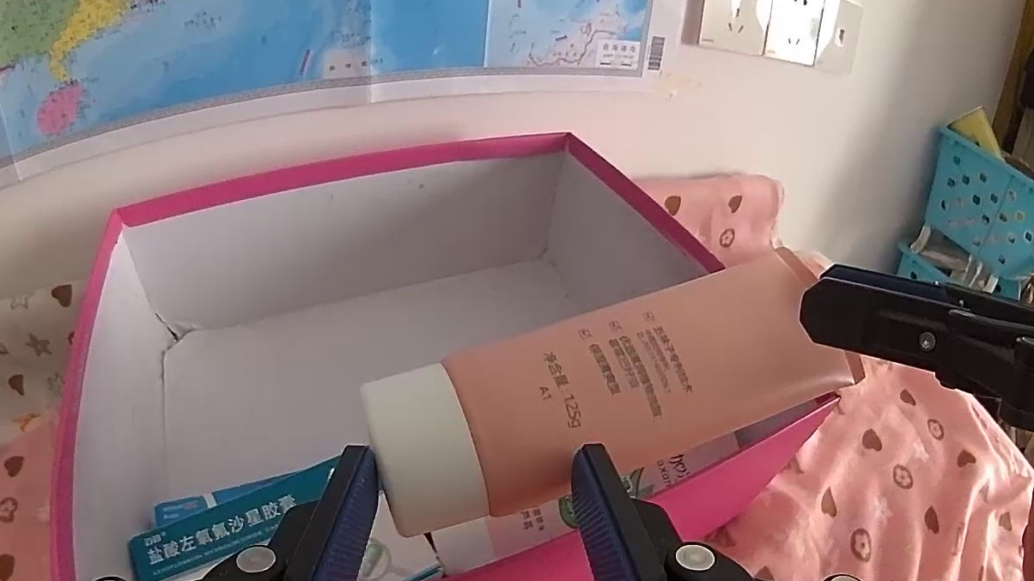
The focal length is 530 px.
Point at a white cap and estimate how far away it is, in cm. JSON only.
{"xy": [420, 437], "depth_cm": 11.9}
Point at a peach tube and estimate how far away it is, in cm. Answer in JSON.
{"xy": [482, 432], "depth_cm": 12.1}
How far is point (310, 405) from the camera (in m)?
0.289
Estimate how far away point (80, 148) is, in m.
0.246
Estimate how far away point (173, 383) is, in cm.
28.7
